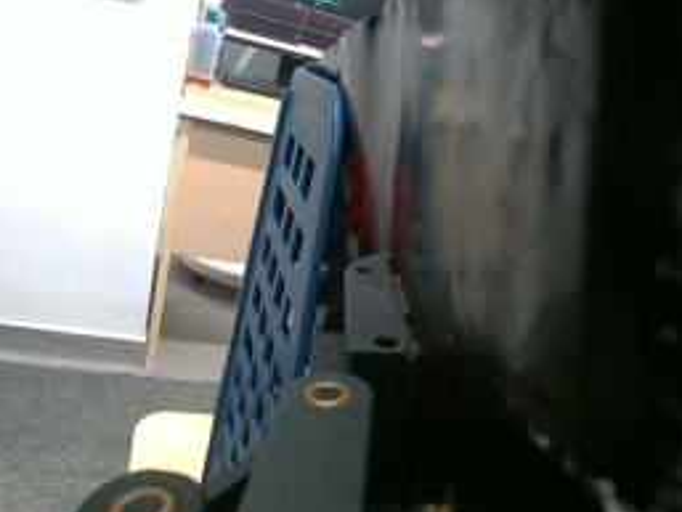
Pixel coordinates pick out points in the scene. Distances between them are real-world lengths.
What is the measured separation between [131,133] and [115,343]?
0.548 m

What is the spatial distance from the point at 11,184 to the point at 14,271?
21.7cm

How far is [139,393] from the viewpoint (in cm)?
141.9

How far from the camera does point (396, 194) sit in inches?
4.18

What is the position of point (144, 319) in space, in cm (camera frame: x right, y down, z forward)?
(-51.4, 16.7, 151.0)

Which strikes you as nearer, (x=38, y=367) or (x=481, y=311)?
(x=481, y=311)

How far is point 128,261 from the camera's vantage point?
56.82 inches

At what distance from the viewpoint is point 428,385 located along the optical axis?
0.088 meters

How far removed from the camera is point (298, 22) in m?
1.733

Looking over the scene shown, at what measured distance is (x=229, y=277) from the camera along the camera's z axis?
6.562 feet

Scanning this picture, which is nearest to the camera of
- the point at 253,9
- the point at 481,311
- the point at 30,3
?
the point at 481,311

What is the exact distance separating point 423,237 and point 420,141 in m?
0.015

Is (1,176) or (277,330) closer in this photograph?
(277,330)

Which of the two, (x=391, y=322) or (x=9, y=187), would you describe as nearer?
(x=391, y=322)

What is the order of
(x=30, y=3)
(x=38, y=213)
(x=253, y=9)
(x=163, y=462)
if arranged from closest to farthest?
(x=163, y=462)
(x=30, y=3)
(x=38, y=213)
(x=253, y=9)

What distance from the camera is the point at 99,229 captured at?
4.591ft

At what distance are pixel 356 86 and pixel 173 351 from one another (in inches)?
63.36

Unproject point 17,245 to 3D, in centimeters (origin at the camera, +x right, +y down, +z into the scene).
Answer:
(-76.8, -2.5, 137.1)

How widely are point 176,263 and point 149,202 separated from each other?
28.90 inches

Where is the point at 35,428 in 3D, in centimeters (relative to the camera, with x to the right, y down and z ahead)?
(-65.1, 36.8, 122.2)

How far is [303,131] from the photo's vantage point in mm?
182

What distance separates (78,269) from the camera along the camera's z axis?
1.423 meters

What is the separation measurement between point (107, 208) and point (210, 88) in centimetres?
38.2
